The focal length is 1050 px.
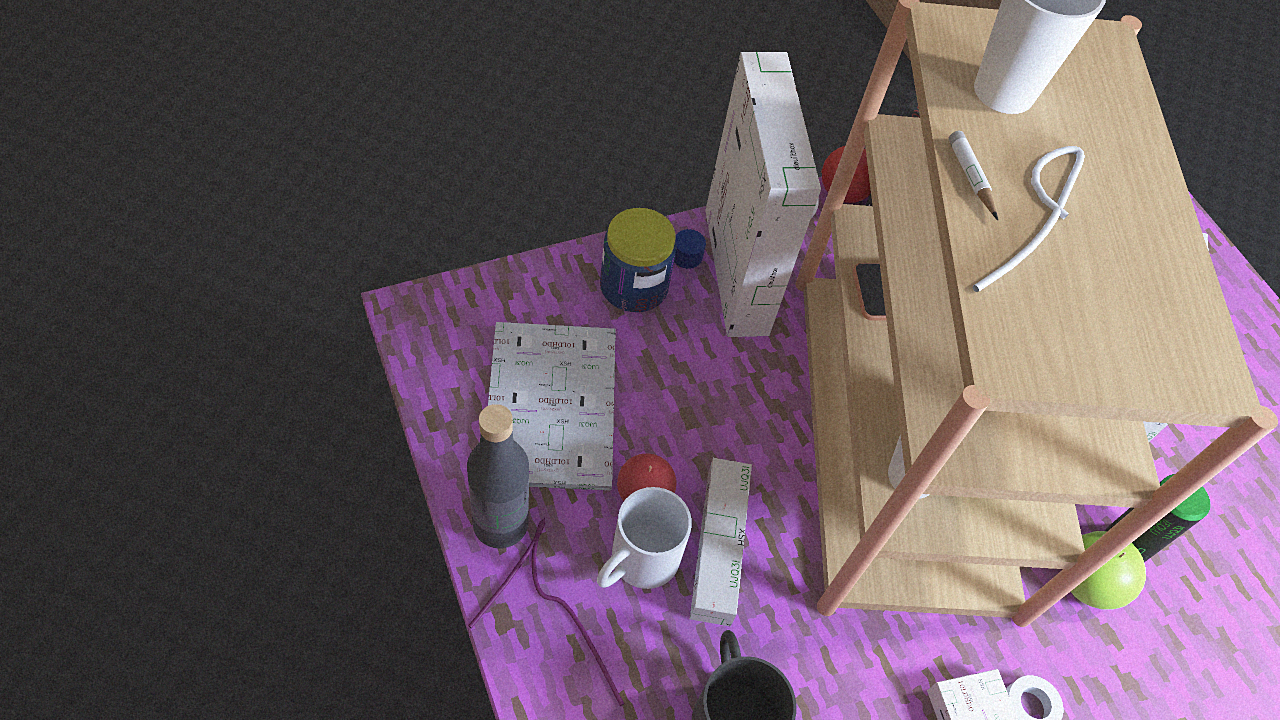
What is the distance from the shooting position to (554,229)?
2.184m

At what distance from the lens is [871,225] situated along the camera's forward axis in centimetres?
120.5

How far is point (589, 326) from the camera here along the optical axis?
1287 mm

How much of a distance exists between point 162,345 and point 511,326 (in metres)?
1.004

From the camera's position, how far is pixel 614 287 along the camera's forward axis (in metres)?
1.271

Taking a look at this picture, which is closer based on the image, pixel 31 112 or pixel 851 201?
pixel 851 201

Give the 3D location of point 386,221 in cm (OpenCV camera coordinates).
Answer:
(-51.9, -28.4, 215.5)

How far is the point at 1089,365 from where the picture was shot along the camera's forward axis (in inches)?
30.42

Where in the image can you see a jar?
[637,259]

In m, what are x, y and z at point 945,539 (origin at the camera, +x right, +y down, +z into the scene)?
(0.291, 0.171, 1.001)

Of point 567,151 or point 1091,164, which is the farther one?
point 567,151

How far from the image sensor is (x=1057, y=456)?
0.895 metres

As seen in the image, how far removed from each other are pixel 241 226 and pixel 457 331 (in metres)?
1.054

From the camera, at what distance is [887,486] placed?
1.026m

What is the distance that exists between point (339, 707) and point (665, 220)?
37.29 inches

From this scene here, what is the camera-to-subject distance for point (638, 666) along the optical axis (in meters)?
1.070

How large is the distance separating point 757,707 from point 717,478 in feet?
0.790

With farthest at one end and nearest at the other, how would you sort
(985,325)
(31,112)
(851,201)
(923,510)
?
(31,112) > (851,201) > (923,510) > (985,325)
